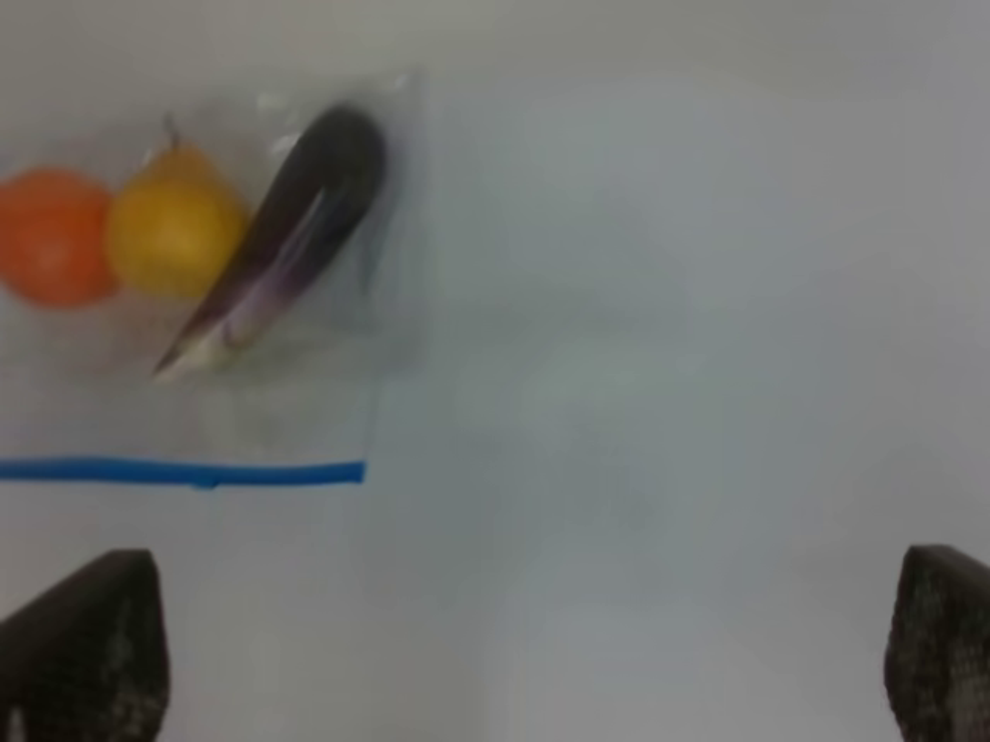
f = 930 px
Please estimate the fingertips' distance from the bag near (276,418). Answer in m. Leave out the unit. 0.377
